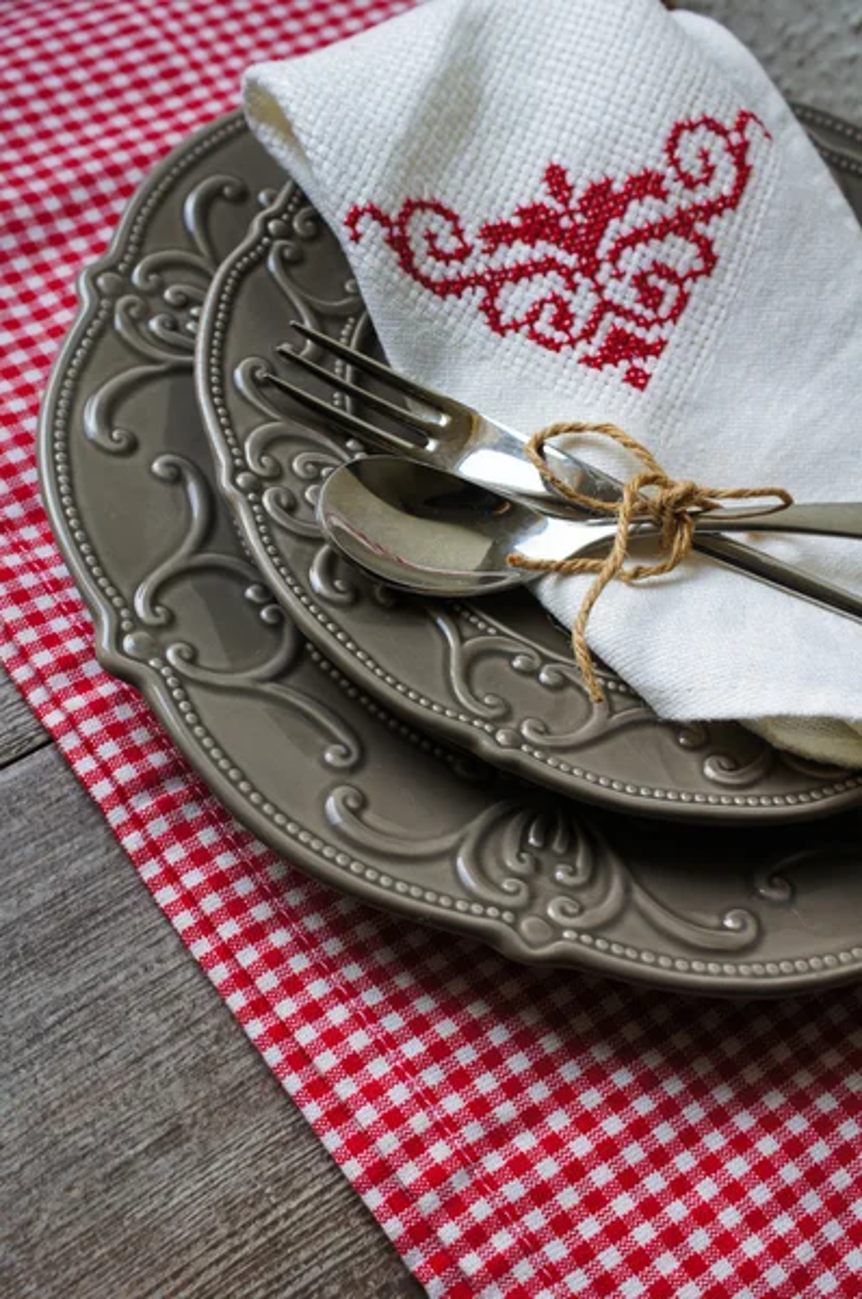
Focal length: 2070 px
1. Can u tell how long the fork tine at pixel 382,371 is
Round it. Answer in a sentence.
The physical length of the fork tine at pixel 382,371 comes to roughly 5cm.
